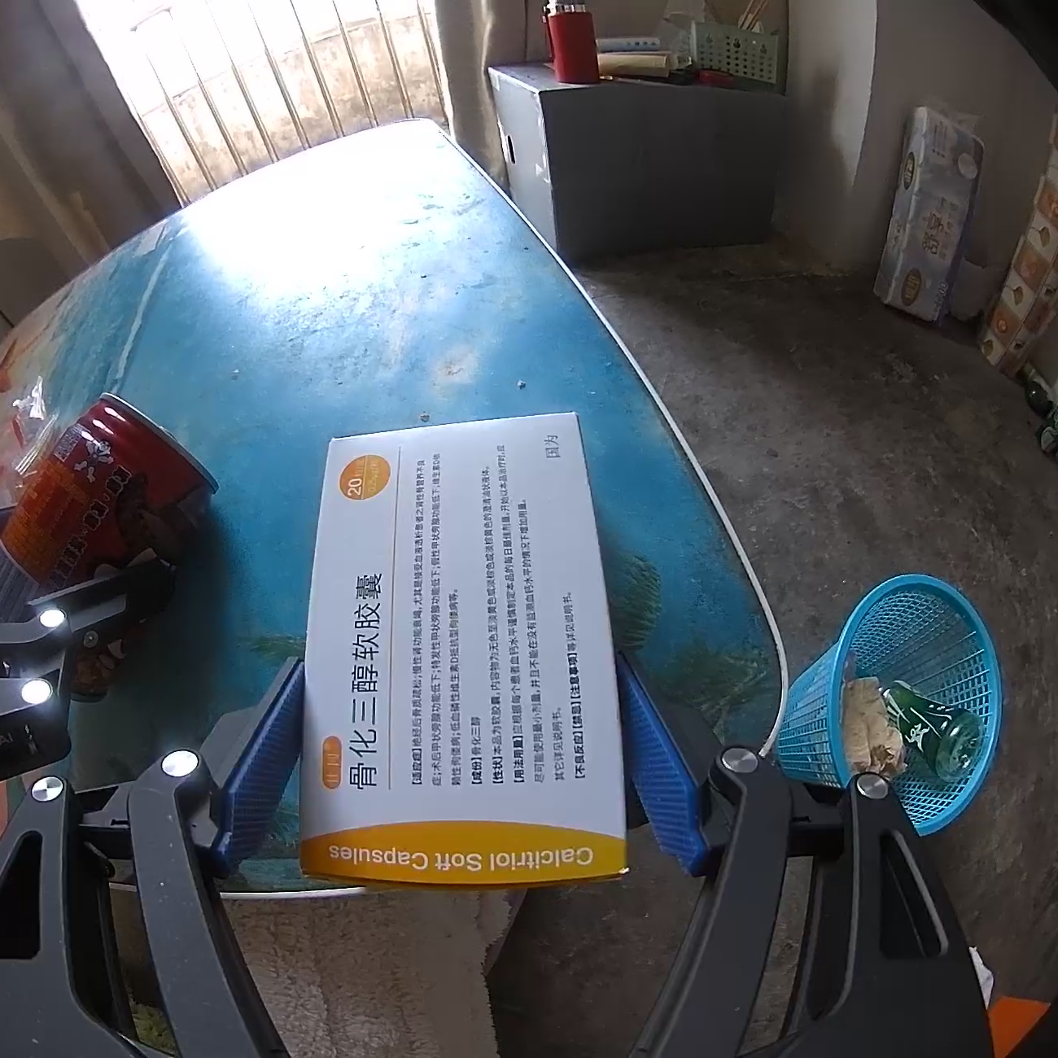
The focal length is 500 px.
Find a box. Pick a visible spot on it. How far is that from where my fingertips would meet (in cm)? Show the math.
Where the fingertips would meet: pixel (458, 678), depth ≈ 12.9 cm
Box: pixel (459, 699), depth ≈ 10.4 cm
Ahead = object depth - fingertip depth = 10.4 - 12.9 = -2.5 cm
Right of the fingertips ≈ 0.0 cm
Down from the fingertips ≈ -0.2 cm
Straight-line distance = √(ahead² + right² + down²) = √((-2.5)² + 0.0² + (-0.2)²) = 2.5 cm
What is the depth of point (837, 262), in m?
0.79
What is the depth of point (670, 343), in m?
0.79
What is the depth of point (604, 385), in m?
0.18
